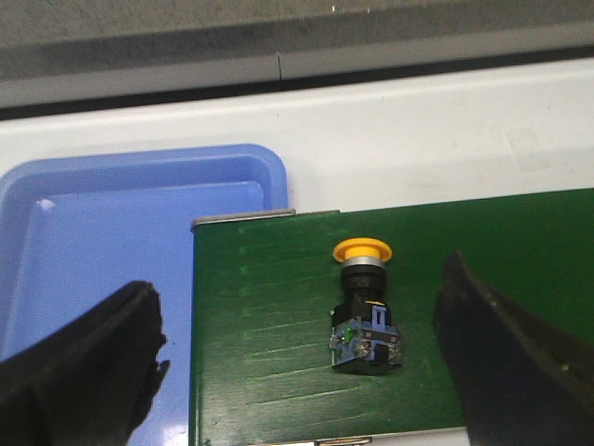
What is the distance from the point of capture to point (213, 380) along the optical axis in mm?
291

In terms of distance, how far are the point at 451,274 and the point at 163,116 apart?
42.1 cm

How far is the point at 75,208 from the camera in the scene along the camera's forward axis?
42.9 centimetres

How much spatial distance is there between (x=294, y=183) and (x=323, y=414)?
213 millimetres

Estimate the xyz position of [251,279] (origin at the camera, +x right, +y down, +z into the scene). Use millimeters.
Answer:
(-32, 54, 322)

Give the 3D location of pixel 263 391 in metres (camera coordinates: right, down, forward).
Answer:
(-0.022, 0.118, 0.286)

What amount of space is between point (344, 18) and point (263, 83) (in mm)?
114

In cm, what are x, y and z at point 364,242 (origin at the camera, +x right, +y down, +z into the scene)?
(4.5, 2.7, 30.5)

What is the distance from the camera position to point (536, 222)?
0.328 m

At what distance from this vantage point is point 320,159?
0.443 m

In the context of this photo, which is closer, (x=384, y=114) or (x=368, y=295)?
(x=368, y=295)

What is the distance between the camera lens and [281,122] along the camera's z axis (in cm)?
46.7

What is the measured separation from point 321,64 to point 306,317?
0.264 m

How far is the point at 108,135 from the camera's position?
0.468 meters

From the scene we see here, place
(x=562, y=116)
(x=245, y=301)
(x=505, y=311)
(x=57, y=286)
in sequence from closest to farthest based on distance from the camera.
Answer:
(x=505, y=311)
(x=245, y=301)
(x=57, y=286)
(x=562, y=116)

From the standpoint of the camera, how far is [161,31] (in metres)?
0.400

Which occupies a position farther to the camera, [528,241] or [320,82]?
[320,82]

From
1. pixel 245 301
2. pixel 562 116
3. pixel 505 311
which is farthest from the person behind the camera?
pixel 562 116

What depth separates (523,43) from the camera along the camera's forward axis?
0.454 meters

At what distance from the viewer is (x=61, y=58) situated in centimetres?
41.8

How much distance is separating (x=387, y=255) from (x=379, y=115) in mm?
199

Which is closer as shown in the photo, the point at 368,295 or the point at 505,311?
the point at 505,311

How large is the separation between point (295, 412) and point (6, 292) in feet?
0.892
